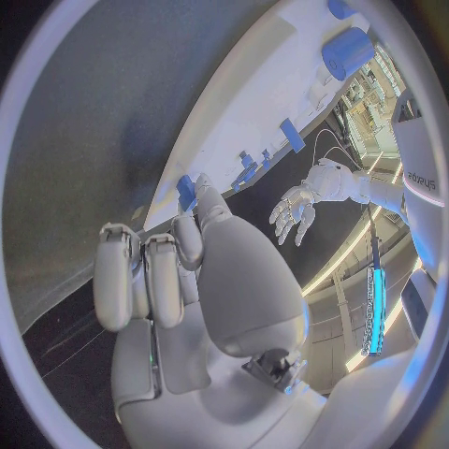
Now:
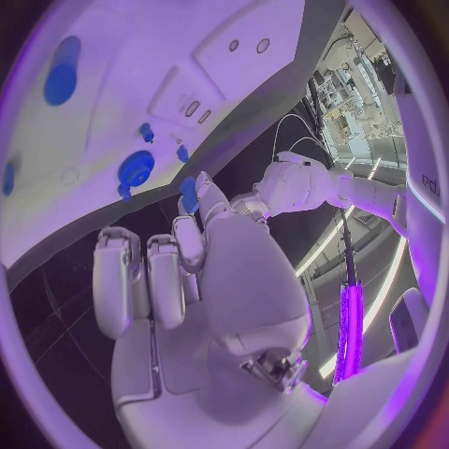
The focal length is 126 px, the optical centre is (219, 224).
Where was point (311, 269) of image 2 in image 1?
[341, 270]
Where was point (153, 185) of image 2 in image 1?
[232, 189]
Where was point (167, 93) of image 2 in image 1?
[275, 141]
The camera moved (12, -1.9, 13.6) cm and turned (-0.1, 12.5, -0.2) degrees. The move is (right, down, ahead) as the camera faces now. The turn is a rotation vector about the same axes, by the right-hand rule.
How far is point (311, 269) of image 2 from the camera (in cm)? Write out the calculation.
In image 1: (341, 270)
Lens distortion: too large to triangulate
Depth by eye ~ 273.4 cm
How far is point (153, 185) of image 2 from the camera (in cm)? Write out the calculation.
In image 1: (232, 189)
Lens distortion: too large to triangulate
Depth by eye ~ 29.2 cm
